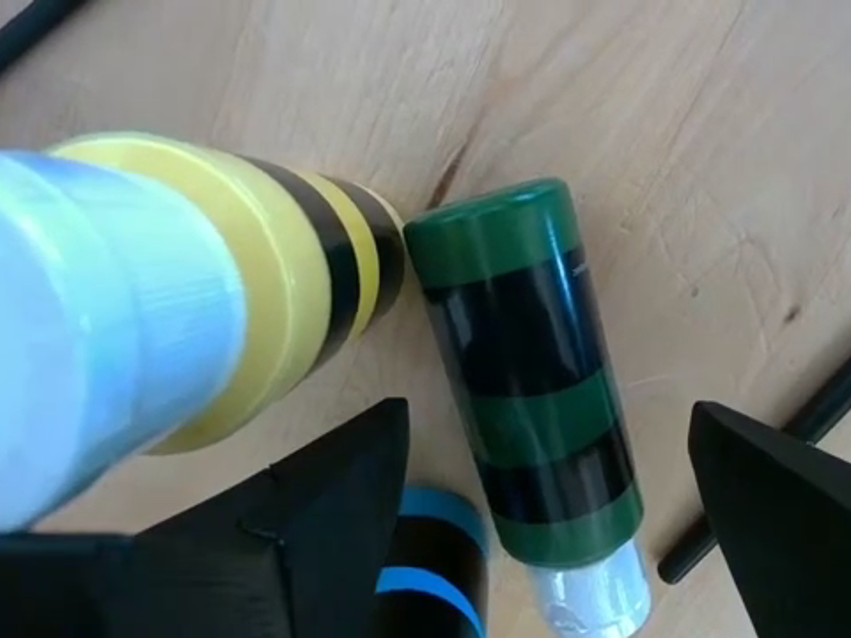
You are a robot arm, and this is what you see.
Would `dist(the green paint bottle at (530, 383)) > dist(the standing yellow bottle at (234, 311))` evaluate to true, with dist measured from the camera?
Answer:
yes
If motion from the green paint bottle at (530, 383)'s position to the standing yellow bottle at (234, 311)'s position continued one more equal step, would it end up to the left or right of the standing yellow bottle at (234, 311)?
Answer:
left
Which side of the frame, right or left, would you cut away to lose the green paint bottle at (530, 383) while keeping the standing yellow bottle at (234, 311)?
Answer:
right
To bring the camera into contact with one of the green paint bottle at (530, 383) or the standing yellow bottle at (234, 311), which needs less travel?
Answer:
the standing yellow bottle
